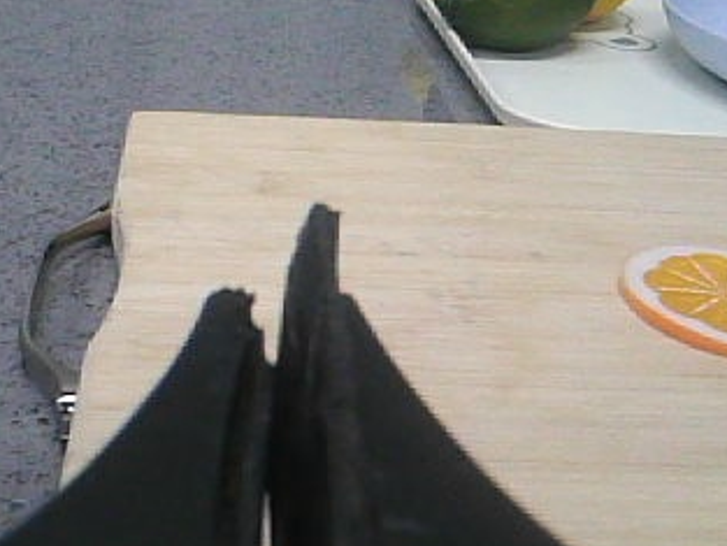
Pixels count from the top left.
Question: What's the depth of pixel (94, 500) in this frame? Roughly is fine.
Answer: 8 cm

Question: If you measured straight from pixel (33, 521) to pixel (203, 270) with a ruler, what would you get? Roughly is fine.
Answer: 24 cm

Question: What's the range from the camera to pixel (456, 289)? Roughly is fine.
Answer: 32 cm

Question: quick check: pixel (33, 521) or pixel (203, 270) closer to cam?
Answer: pixel (33, 521)

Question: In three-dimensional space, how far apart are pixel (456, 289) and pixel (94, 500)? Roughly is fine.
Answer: 24 cm

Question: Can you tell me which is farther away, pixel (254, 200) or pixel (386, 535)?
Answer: pixel (254, 200)

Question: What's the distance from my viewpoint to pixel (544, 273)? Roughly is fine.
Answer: 33 cm

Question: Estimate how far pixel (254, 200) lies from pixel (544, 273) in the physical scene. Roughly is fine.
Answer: 9 cm

